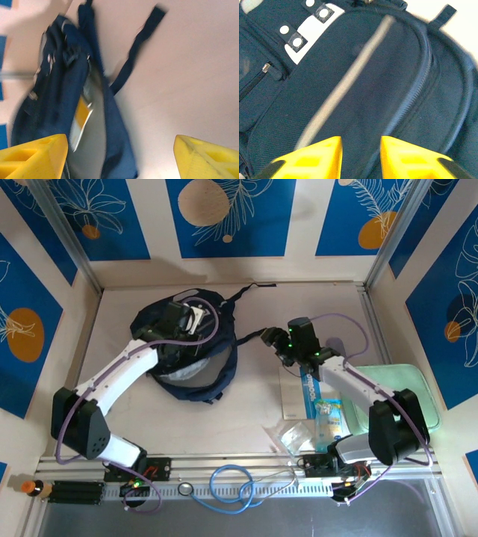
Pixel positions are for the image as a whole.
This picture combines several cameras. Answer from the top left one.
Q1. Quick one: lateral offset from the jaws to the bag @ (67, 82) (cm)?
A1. Left 11 centimetres.

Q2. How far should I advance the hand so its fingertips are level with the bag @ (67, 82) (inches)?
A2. 8 inches.

